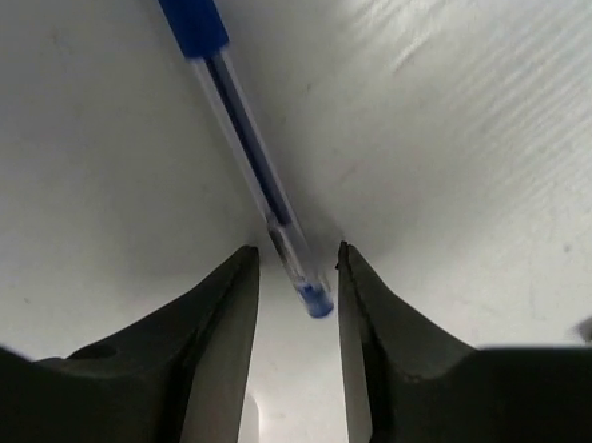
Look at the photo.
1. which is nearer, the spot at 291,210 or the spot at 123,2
the spot at 123,2
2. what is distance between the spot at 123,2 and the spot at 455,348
3.7 inches
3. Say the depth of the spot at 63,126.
4.9 inches
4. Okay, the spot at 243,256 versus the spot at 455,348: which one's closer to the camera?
the spot at 455,348
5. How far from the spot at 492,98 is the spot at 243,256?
2.9 inches
